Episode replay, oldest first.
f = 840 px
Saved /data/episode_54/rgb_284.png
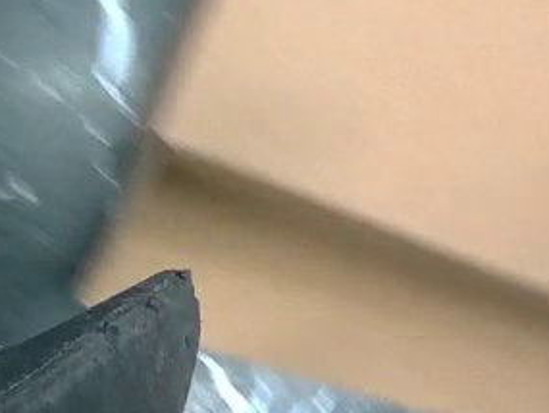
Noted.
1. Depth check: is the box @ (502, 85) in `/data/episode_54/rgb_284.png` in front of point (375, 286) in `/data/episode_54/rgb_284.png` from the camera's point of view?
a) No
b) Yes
b) Yes
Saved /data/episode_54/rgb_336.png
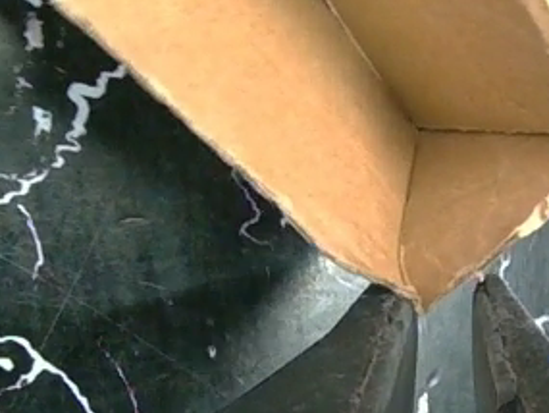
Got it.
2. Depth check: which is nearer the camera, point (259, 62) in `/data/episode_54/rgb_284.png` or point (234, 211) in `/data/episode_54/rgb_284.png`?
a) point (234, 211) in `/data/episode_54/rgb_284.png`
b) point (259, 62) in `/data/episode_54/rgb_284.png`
b) point (259, 62) in `/data/episode_54/rgb_284.png`
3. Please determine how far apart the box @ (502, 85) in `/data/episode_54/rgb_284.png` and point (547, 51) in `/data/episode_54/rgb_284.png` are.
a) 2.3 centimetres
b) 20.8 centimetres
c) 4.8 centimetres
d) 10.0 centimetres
a) 2.3 centimetres
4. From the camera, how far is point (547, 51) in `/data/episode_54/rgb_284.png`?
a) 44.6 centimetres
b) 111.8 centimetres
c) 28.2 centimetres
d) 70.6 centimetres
c) 28.2 centimetres
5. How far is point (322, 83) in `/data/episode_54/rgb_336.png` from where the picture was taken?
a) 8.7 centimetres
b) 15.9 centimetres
b) 15.9 centimetres
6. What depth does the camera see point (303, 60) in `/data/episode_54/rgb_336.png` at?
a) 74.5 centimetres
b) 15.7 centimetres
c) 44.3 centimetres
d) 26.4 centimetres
b) 15.7 centimetres
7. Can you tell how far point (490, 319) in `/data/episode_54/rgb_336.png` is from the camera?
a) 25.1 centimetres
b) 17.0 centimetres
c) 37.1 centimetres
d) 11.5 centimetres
d) 11.5 centimetres
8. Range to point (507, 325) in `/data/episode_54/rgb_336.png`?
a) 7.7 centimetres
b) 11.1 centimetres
b) 11.1 centimetres
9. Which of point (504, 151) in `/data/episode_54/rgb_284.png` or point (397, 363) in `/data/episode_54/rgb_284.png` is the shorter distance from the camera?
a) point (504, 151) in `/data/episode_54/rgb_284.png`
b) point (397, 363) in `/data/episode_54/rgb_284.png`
a) point (504, 151) in `/data/episode_54/rgb_284.png`
